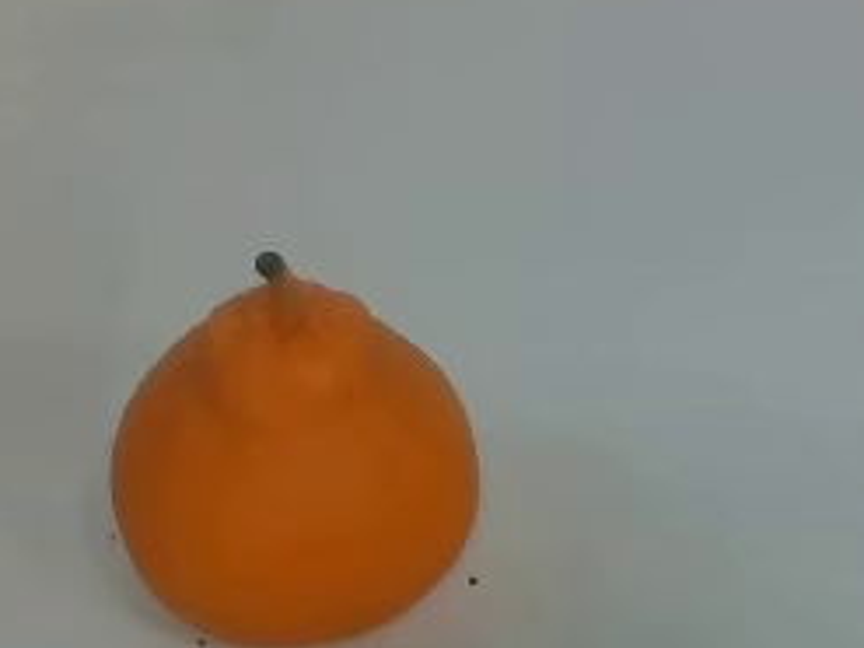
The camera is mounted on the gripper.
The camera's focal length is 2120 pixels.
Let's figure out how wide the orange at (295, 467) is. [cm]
approx. 8.1cm
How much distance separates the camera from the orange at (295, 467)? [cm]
approx. 45.4cm
